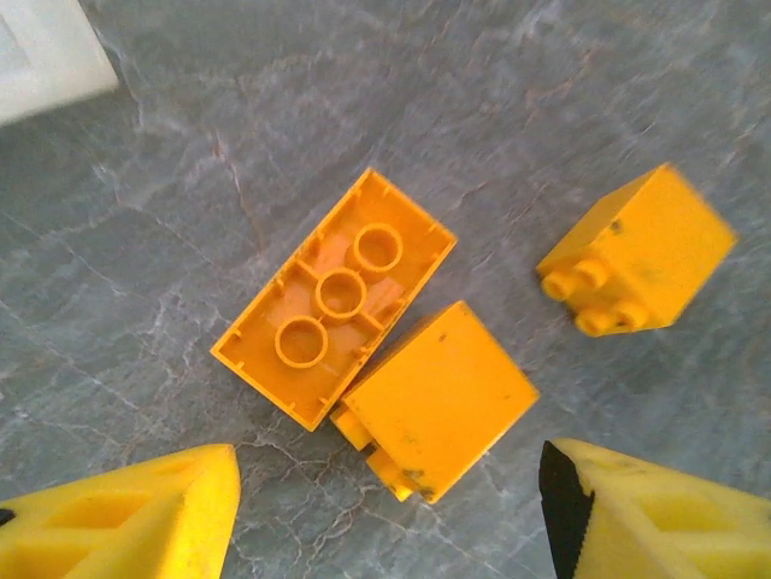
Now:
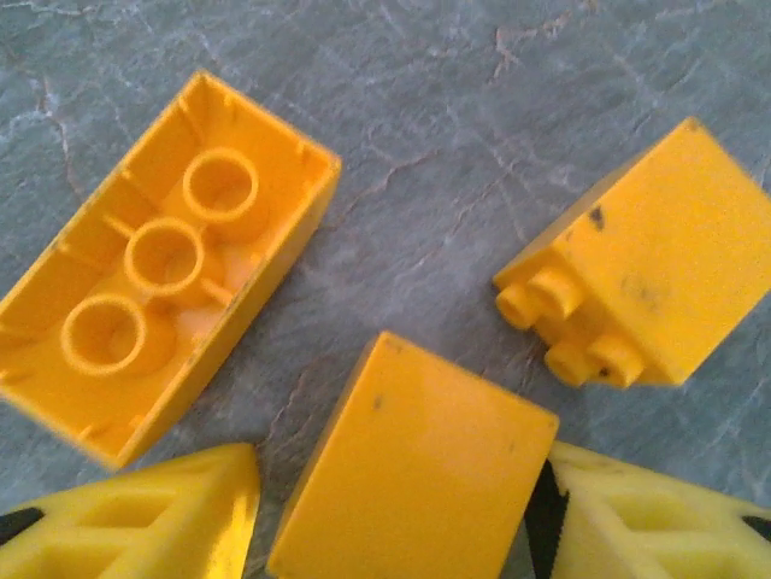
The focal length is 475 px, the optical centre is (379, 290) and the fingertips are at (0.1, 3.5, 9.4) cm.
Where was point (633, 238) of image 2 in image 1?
[637, 239]
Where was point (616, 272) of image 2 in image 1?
[629, 260]
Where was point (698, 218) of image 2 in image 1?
[675, 226]
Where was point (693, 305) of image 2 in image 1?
[674, 279]
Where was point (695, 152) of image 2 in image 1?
[669, 184]
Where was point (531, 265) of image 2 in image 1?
[571, 258]
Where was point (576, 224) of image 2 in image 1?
[603, 232]
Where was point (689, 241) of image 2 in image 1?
[670, 240]
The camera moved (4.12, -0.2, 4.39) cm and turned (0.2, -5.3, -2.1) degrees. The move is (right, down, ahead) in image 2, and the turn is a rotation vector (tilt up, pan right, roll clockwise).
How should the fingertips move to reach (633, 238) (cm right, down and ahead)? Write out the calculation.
Same point in image 1: (637, 239)
Lens distortion: small
With the camera's turn undone = (637, 239) rotated by (-0.2, 5.3, 2.1) degrees = (699, 249)
Shift in x = 699 - 633 = 66 px
Pixels from centre = 699 - 379 = 320 px
Depth = (focal length * move right - pixels from centre * move ahead) / shift = (475 * 4.12 - 320 * 4.39) / 66 = (1957 - 1404.8) / 66 = 552.2 / 66 = 8.4 cm
Right of the camera = (x - centre x) * depth / focal length = (633 - 379) * 8.4 / 475 = 4.5 cm
Down from the camera = (y - centre y) * depth / focal length = (238 - 290) * 8.4 / 475 = -0.9 cm
From the fingertips = (right, down, depth) - fingertips = (4.5, -0.9, 8.4) - (0.1, 3.5, 9.4) = (4.4, -4.4, -1.0) cm
Would the fingertips close on that exact spot? no
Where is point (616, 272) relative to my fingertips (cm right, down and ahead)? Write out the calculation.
Same point in image 1: (629, 260)
Lens distortion: small
With the camera's turn undone = (629, 260) rotated by (-0.2, 5.3, 2.1) degrees = (689, 271)
Shift in x = 689 - 616 = 73 px
Pixels from centre = 689 - 379 = 310 px
Depth = (focal length * move right - pixels from centre * move ahead) / shift = (475 * 4.12 - 310 * 4.39) / 73 = (1957 - 1360.9) / 73 = 596.1 / 73 = 8.2 cm
Right of the camera = (x - centre x) * depth / focal length = (616 - 379) * 8.2 / 475 = 4.1 cm
Down from the camera = (y - centre y) * depth / focal length = (272 - 290) * 8.2 / 475 = -0.3 cm
From the fingertips = (right, down, depth) - fingertips = (4.1, -0.3, 8.2) - (0.1, 3.5, 9.4) = (4.0, -3.8, -1.2) cm
Would the fingertips close on that exact spot? no
